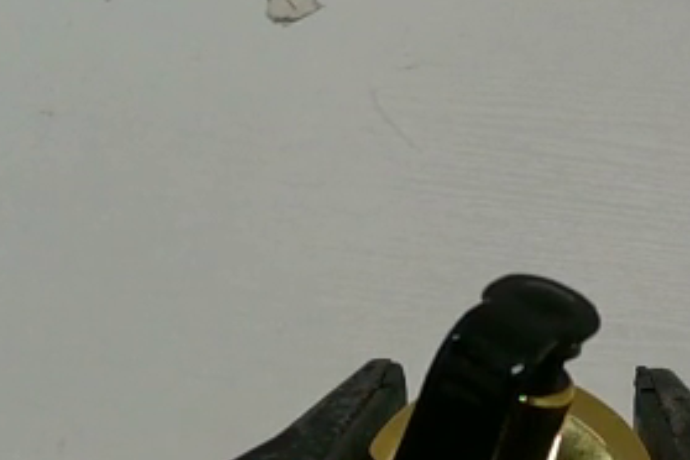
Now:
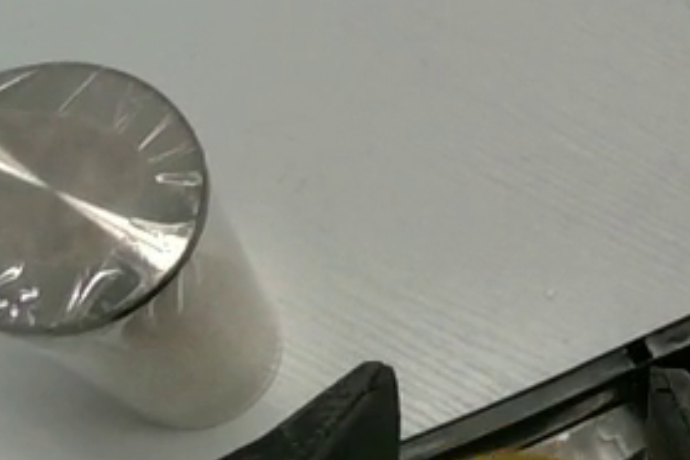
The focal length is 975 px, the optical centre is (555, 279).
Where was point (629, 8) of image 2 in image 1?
[334, 148]
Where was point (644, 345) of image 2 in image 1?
out of view
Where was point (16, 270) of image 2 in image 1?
out of view
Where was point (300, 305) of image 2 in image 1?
out of view
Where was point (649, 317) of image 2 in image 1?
hidden
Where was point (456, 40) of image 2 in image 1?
[174, 243]
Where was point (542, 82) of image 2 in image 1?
[273, 250]
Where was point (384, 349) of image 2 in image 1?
out of view
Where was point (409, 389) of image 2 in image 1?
out of view
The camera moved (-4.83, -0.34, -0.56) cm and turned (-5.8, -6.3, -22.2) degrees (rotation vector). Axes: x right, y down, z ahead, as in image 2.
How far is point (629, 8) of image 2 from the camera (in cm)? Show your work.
Match in image 1: (334, 148)
Lens distortion: small
With the camera's turn undone = (334, 148) rotated by (5.8, 6.3, 22.2) degrees = (523, -3)
Shift in x = 523 - 629 = -106 px
Pixels from centre = 523 - 555 = -32 px
Depth = (focal length * move right - pixels from centre * move ahead) / shift = (975 * (-4.83) - (-32) * (-0.56)) / (-106) = (-4709.25 - 17.92) / (-106) = -4727.17 / (-106) = 44.6 cm
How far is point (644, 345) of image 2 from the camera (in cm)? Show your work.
Match in image 1: out of view, so can't triangulate
Estimated depth ≈ 31.0 cm
